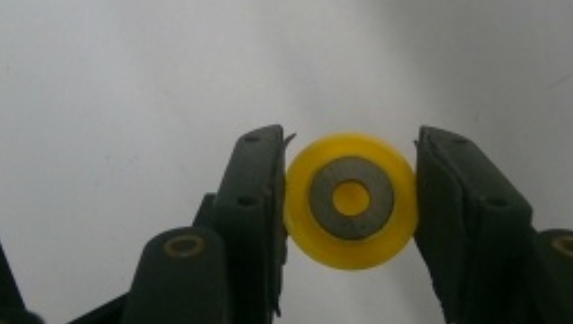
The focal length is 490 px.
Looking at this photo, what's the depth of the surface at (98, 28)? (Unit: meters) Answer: Roughly 0.202 m from the viewpoint.
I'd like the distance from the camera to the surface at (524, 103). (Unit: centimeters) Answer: 17.8 cm.
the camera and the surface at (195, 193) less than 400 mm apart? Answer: yes
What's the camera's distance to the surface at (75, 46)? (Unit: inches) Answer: Approximately 7.9 in.
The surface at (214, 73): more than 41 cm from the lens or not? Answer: no
